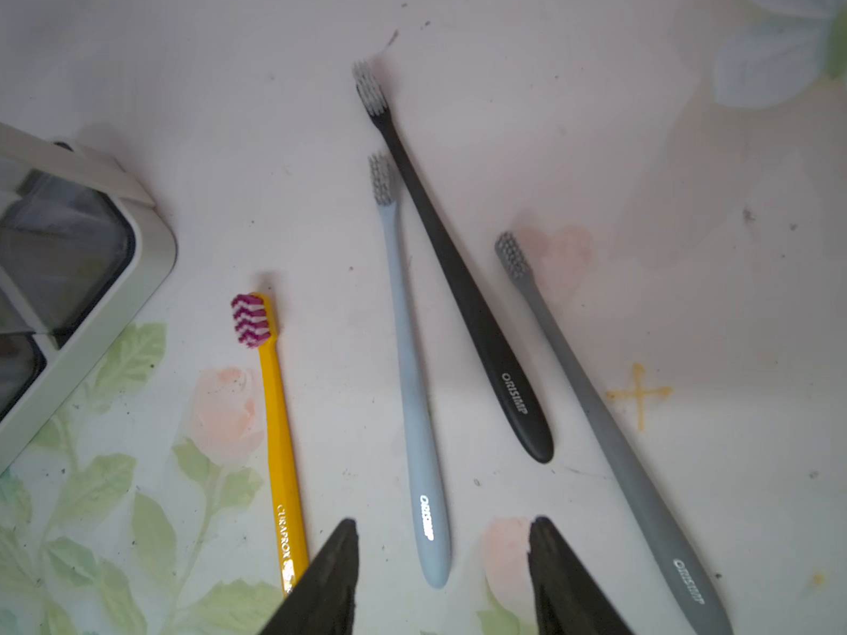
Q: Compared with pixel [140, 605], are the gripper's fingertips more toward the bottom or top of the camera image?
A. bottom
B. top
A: B.
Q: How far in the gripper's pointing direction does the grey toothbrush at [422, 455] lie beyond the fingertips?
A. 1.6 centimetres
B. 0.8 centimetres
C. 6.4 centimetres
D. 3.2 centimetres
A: C.
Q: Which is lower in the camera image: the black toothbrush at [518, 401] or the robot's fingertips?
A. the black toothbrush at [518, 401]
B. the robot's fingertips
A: B.
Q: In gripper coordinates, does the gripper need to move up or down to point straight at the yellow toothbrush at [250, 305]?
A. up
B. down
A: A.
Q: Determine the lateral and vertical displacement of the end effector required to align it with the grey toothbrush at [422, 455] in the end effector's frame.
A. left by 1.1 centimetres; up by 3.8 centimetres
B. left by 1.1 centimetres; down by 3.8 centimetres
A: B.
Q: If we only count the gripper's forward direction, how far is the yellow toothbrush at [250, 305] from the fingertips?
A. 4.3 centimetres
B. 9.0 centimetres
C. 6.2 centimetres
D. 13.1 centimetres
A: B.
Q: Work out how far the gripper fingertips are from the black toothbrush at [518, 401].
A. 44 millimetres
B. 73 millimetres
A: B.
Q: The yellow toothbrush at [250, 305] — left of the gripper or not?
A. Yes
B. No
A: A.
